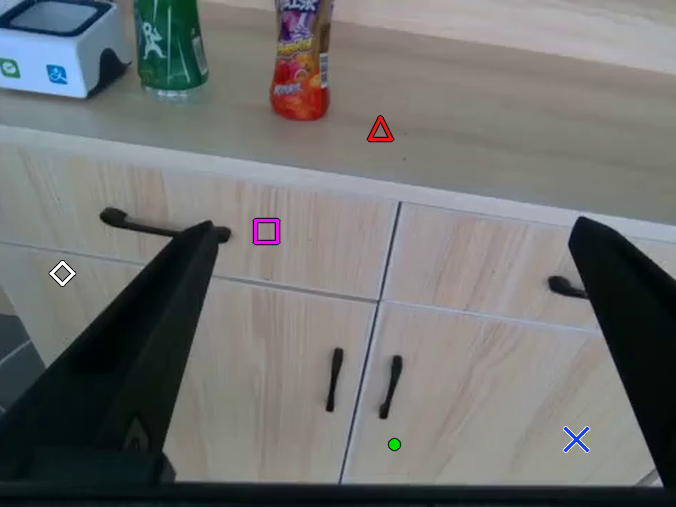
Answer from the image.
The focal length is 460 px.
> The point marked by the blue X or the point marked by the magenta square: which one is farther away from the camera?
The point marked by the blue X
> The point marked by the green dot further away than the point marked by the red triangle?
Yes
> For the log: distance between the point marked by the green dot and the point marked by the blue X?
Roughly 278mm
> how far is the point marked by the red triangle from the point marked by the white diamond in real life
Roughly 391mm
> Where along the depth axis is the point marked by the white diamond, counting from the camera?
Roughly 536mm
